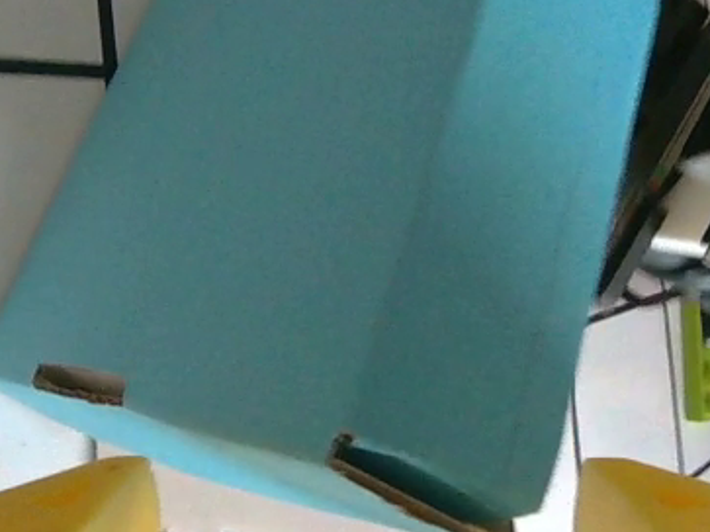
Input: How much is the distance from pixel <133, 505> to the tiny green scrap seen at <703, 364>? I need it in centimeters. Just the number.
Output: 39.3
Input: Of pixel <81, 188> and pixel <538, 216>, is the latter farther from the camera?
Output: No.
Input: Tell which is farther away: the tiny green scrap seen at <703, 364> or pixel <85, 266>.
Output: tiny green scrap seen at <703, 364>
